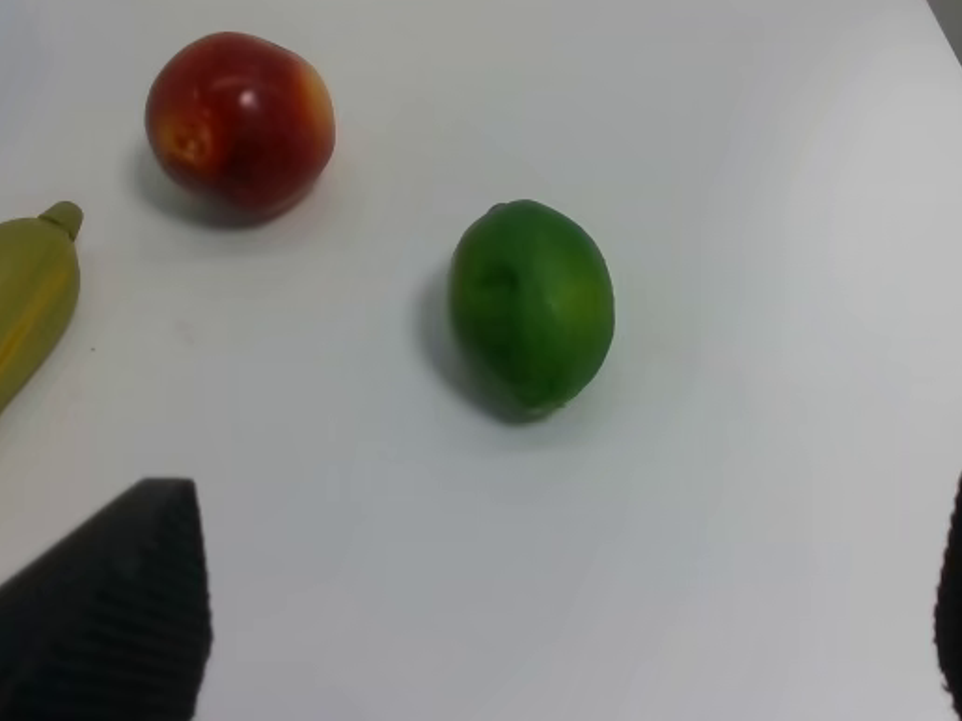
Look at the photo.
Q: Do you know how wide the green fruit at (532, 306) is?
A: 7.1 centimeters
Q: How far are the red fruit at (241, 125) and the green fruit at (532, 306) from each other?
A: 15.5 centimeters
